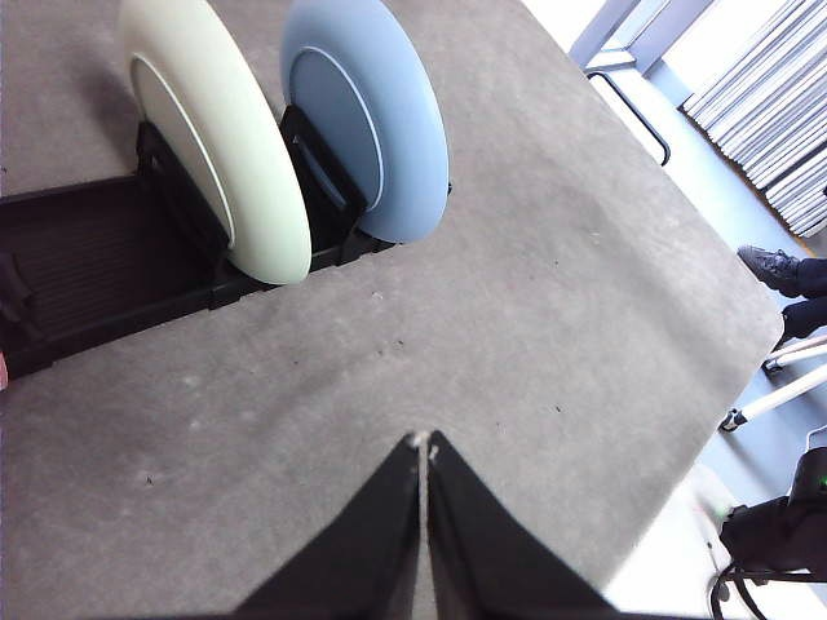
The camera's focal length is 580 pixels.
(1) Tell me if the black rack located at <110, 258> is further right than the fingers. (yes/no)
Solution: No
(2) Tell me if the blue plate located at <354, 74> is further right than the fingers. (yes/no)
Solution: No
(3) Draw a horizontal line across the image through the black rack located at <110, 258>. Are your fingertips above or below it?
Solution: Below
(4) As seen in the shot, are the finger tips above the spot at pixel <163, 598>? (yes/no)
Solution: Yes
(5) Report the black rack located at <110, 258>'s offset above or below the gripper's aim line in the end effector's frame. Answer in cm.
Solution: 3.8 cm down
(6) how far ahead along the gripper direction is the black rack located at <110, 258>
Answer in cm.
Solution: 28.9 cm
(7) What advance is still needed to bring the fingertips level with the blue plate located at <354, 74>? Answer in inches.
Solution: 11.6 in
